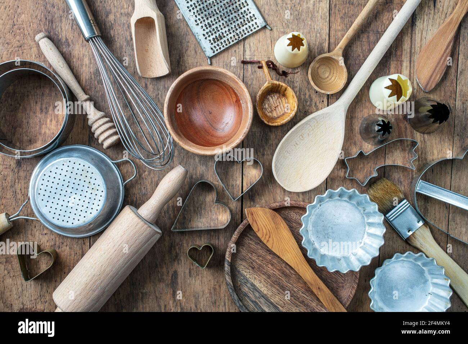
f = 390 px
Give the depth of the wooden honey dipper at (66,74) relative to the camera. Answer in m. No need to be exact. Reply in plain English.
It's about 0.48 meters away.
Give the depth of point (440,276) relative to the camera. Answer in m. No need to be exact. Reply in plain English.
It's about 0.47 meters away.
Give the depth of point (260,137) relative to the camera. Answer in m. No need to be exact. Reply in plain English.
It's about 0.50 meters away.
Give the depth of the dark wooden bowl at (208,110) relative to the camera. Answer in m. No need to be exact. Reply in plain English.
It's about 0.48 meters away.
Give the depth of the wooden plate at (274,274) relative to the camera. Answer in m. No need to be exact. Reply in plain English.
It's about 0.48 meters away.
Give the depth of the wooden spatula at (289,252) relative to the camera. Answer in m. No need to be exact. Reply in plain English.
It's about 0.46 meters away.
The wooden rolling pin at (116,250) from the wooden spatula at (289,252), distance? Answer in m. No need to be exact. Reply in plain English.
It's about 0.20 meters.
